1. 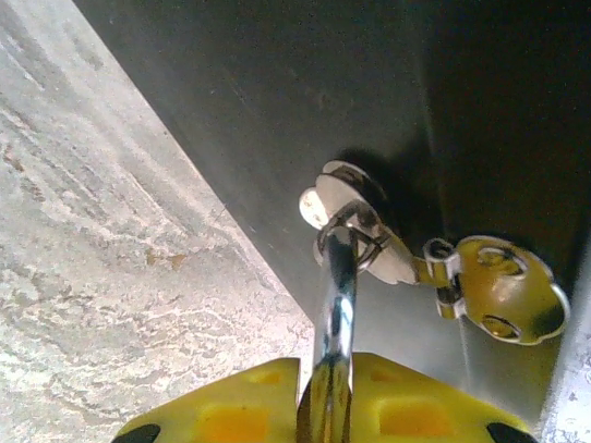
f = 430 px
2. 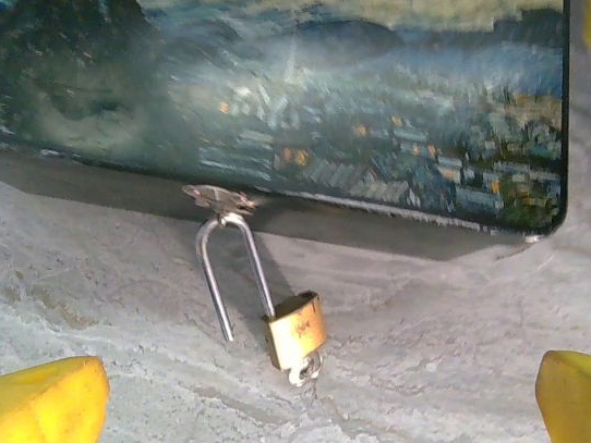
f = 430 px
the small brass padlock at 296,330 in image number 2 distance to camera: 19.3 cm
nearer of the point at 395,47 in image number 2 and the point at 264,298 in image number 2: the point at 395,47 in image number 2
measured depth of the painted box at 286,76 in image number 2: 15.0 cm
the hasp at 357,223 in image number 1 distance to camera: 6.8 cm
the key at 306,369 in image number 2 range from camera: 20.8 cm
